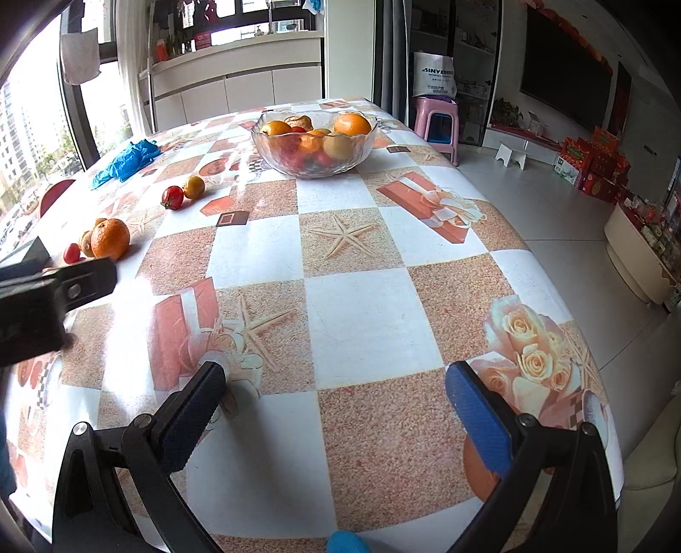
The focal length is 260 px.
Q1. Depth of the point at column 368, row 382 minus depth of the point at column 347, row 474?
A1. 0.026 m

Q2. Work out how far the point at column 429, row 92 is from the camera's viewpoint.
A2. 1.176 m

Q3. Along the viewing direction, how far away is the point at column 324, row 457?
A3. 0.091 m

